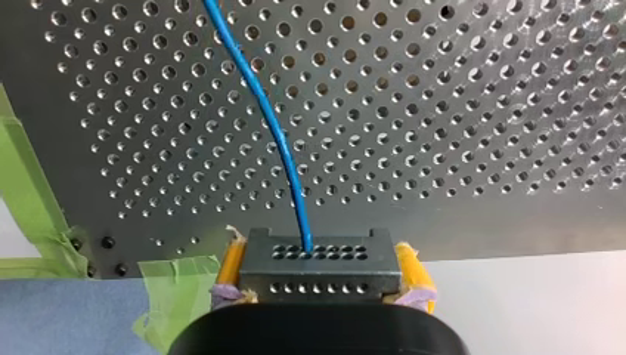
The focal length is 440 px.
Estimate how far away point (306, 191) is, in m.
0.345
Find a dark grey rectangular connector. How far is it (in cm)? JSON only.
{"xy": [349, 271], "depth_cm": 10.9}
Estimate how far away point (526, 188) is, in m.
0.331
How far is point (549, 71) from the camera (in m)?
0.286
